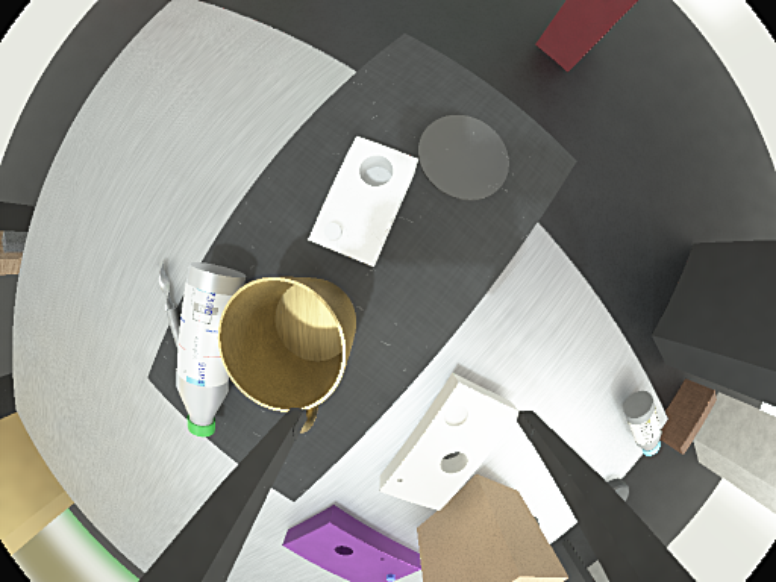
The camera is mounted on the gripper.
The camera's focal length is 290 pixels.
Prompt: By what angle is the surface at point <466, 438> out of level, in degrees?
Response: 0

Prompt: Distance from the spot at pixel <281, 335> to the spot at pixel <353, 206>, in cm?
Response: 13.1

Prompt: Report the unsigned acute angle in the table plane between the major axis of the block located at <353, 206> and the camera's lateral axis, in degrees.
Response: 67

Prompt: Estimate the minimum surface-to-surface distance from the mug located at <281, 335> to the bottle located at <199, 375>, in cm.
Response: 2.5

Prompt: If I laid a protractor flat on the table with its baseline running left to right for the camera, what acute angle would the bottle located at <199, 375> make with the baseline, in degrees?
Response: 74

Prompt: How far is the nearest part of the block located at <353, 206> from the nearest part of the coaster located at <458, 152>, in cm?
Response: 0.9

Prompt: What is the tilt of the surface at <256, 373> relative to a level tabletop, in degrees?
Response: 89

